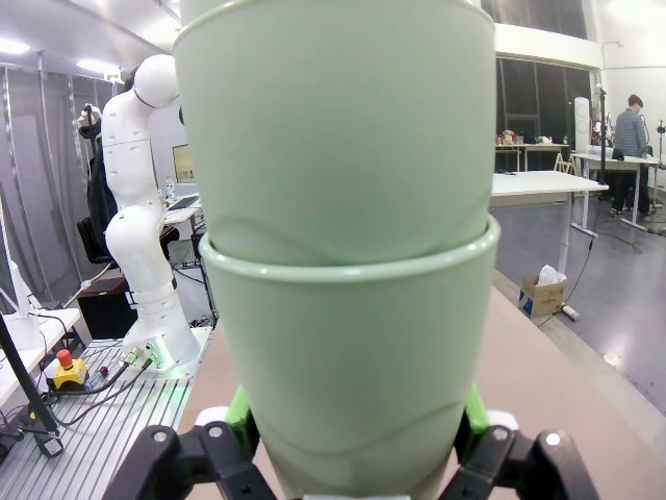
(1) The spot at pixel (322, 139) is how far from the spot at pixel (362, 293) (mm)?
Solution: 29 millimetres
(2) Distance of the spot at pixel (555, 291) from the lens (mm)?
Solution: It's roughly 2108 millimetres from the lens.
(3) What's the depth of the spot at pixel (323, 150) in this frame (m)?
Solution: Estimated at 0.061 metres.
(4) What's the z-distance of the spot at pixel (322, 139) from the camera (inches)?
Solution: It's 2.4 inches away.
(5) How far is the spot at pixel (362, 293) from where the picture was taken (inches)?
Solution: 2.8 inches or so.
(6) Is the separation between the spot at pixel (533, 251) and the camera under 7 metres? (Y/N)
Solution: Y.
